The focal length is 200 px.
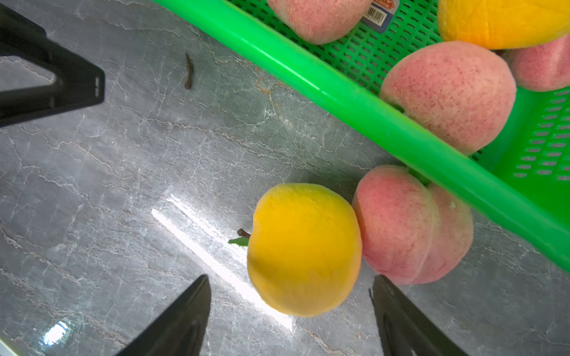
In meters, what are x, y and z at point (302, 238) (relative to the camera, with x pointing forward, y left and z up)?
(0.108, -0.008, -0.032)

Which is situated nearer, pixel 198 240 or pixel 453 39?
pixel 453 39

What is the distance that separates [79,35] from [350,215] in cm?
28.1

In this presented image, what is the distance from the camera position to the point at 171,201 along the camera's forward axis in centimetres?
17.8

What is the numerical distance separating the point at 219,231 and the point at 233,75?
0.132 meters

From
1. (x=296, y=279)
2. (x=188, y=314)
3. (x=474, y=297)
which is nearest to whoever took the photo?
(x=188, y=314)

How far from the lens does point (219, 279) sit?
0.571 feet

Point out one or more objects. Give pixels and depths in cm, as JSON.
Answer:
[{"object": "small brown stem", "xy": [188, 84], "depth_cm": 18.0}, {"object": "pink peach", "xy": [410, 235], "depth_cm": 11.0}]

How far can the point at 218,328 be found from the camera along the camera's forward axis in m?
0.171

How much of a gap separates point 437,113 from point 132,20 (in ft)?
0.863

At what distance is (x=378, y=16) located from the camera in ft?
0.593

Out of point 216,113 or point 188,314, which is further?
point 216,113

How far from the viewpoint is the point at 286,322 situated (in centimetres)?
17.2

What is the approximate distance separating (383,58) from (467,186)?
0.460ft

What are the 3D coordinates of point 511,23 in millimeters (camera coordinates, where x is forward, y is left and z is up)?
(108, -121, 76)

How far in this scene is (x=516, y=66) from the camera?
15.4 centimetres

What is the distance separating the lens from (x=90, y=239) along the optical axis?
17.5cm

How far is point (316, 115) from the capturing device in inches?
7.19
